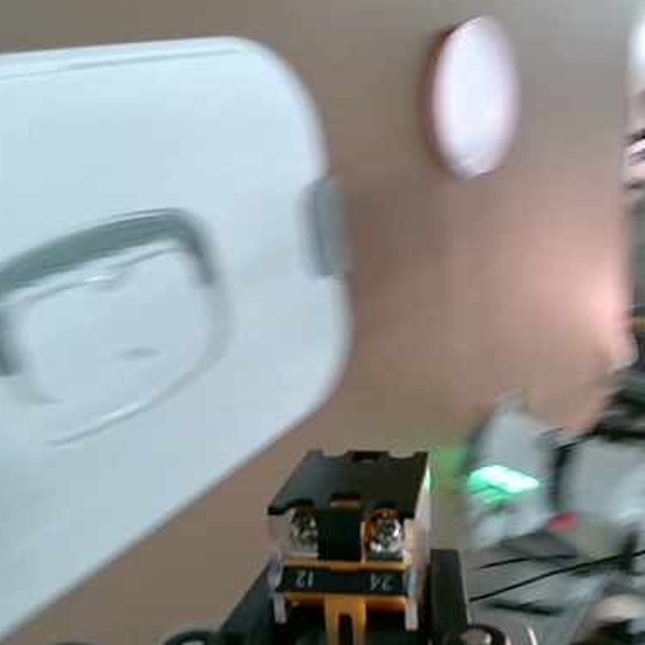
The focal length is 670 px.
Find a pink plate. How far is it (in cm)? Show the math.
Position in the image: (471, 93)
Opposite edges: (470, 19), (470, 177)
Size in the image = 177 - 19 = 158 px
True size ~ 19.0 cm
Distance from the camera = focal length * true size / size in the image = 670 * 19.0 / 158 = 80.6 cm
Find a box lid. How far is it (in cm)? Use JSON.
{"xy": [74, 331], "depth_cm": 30.8}
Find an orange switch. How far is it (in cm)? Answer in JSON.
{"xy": [348, 563], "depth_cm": 12.9}
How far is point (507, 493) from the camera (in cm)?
99.7
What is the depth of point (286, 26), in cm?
57.9
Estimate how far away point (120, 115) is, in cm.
31.3
